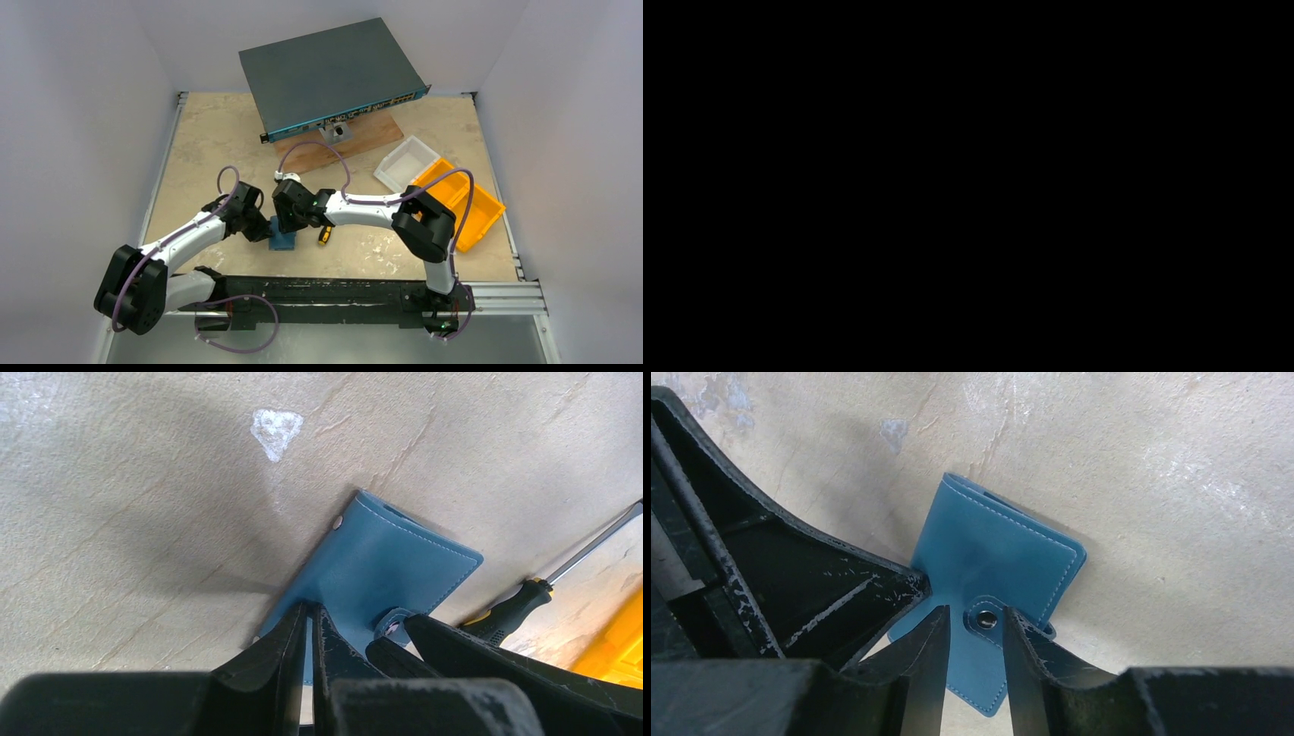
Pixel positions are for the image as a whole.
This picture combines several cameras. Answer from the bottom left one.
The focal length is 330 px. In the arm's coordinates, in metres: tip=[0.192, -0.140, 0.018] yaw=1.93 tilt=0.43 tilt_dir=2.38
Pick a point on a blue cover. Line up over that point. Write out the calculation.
Blue cover: pixel (379, 561)
Spot straight below the gripper: (299, 591)
Gap right in the image ≈ 0.034 m
Gap up in the image ≈ 0.019 m
Image right, in the arm's axes = (cos(yaw), sin(yaw)) = (cos(1.93), sin(1.93)) = (-0.352, 0.936)
Image up, in the arm's axes = (-sin(yaw), cos(yaw)) = (-0.936, -0.352)
Move = gap right × image right + gap up × image up = 0.034 × (-0.352, 0.936) + 0.019 × (-0.936, -0.352) = (-0.030, 0.025) m
Goal = tip + move = (0.192, -0.140) + (-0.030, 0.025) = (0.162, -0.115) m
Length of the move = √((-0.030)² + 0.025²) = 0.039 m
Lined up before moving (within 0.02 m)? 0.039 ≥ 0.02, so no
